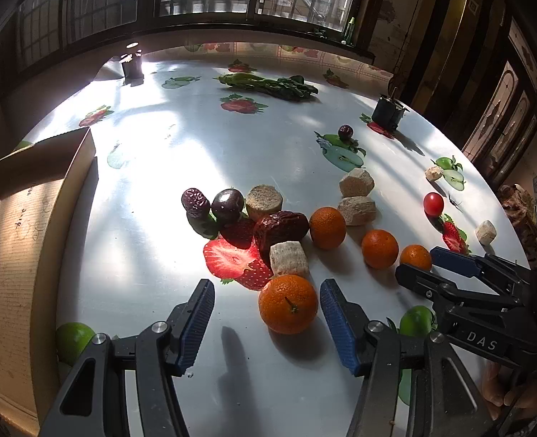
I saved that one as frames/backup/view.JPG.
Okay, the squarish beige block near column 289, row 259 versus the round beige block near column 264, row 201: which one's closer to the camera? For the squarish beige block near column 289, row 259 versus the round beige block near column 264, row 201, closer to the camera is the squarish beige block.
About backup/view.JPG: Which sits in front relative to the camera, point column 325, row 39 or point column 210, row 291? In the comparison between point column 325, row 39 and point column 210, row 291, the closer to the camera is point column 210, row 291.
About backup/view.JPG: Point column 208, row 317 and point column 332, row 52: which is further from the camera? As for point column 208, row 317 and point column 332, row 52, the farther away is point column 332, row 52.
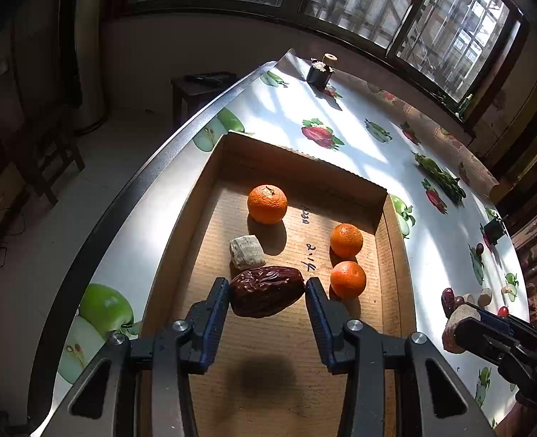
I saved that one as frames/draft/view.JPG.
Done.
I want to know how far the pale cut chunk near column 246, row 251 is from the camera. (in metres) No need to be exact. From where the picture was taken, the pale cut chunk near column 246, row 251 is about 0.16m away.
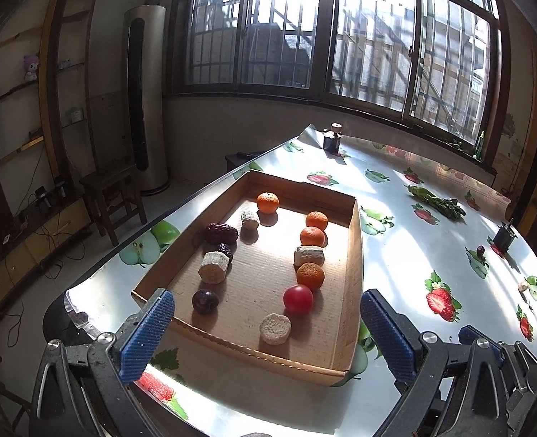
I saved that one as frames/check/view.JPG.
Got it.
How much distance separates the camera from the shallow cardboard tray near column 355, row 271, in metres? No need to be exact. In camera coordinates, the shallow cardboard tray near column 355, row 271 has a depth of 0.24m.
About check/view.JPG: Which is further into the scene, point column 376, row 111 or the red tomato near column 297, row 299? Of point column 376, row 111 and the red tomato near column 297, row 299, the one farther from the camera is point column 376, row 111.
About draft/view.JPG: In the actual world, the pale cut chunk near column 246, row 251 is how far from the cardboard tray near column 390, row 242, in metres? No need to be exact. The distance separating the pale cut chunk near column 246, row 251 and the cardboard tray near column 390, row 242 is roughly 0.16m.
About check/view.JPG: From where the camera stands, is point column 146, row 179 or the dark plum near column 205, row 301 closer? Point column 146, row 179 and the dark plum near column 205, row 301 differ in depth, and the closer of them is the dark plum near column 205, row 301.
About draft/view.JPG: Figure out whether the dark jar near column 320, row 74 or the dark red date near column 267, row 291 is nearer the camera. Of the two, the dark red date near column 267, row 291 and the dark jar near column 320, row 74, the one nearest the camera is the dark red date.
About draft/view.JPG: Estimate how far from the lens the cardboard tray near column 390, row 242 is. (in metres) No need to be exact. The camera sees the cardboard tray near column 390, row 242 at a depth of 0.21m.
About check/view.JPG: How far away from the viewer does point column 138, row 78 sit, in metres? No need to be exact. Point column 138, row 78 sits 1.22m from the camera.
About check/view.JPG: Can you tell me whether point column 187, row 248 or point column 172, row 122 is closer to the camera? Between point column 187, row 248 and point column 172, row 122, the lens is nearest to point column 187, row 248.
